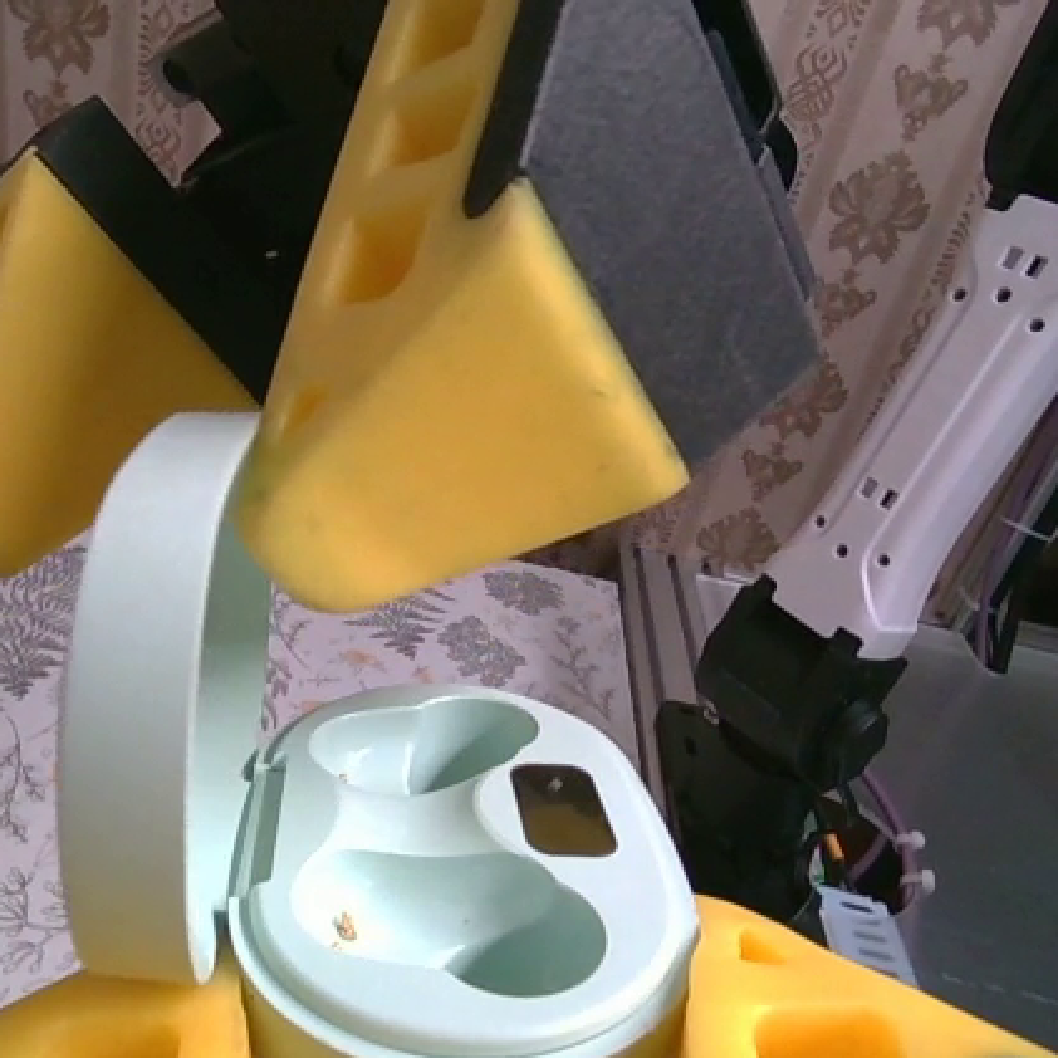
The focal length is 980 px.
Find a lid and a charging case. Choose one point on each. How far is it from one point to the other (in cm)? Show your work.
Lid: at (169, 629), depth: about 7.0 cm
Charging case: at (438, 878), depth: about 8.3 cm
Offset across the image: about 2.9 cm
Depth offset = 8.3 - 7.0 = 1.3 cm
Total distance = sqrt(offset across the image^2 + depth offset^2) = sqrt(2.9^2 + 1.3^2) = 3.2 cm
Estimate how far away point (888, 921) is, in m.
0.517
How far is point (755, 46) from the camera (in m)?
0.108
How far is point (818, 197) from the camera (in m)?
0.664
